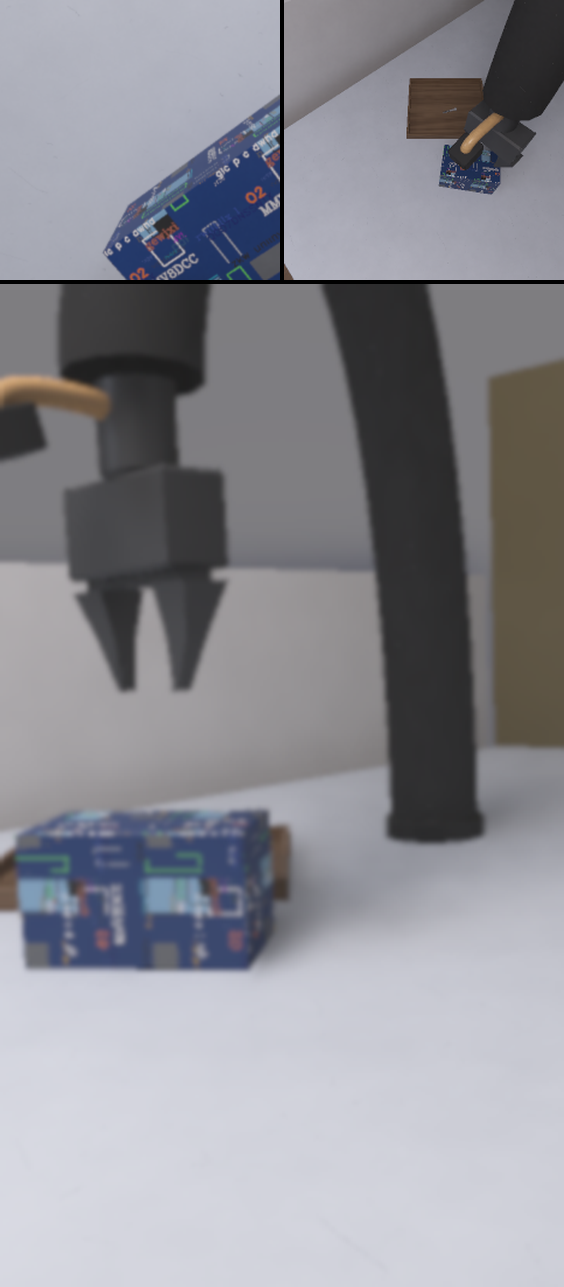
| the spot at pixel x=120, y=209 distance from lens | 29.1 centimetres. |
| greater camera distance (the spot at pixel x=191, y=93, the box located at x=244, y=222) | The spot at pixel x=191, y=93. |
| Distance (the spot at pixel x=180, y=178, the spot at pixel x=157, y=75) | 7.3 centimetres. |
| camera-to-spot at pixel x=180, y=178 distance | 24.2 centimetres. |
| the spot at pixel x=157, y=75 depth (from camera) | 27.0 centimetres. |
